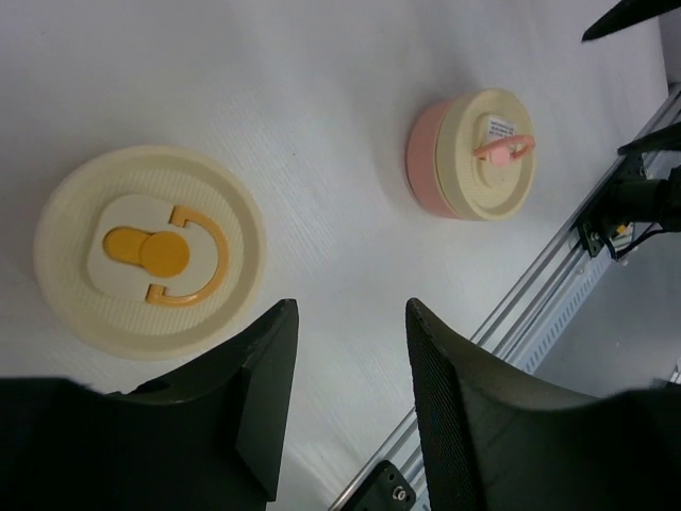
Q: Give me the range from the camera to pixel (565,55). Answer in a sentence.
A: It's roughly 52 centimetres from the lens.
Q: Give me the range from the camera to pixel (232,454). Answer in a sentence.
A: It's roughly 7 centimetres from the lens.
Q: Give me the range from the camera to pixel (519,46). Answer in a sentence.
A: It's roughly 46 centimetres from the lens.
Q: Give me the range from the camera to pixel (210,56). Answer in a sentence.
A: It's roughly 28 centimetres from the lens.
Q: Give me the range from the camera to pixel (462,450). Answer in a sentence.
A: It's roughly 7 centimetres from the lens.
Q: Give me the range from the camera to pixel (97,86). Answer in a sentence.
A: It's roughly 25 centimetres from the lens.
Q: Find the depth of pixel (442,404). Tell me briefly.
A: Around 9 centimetres.
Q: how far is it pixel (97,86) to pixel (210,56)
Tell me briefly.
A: Somewhere around 7 centimetres.
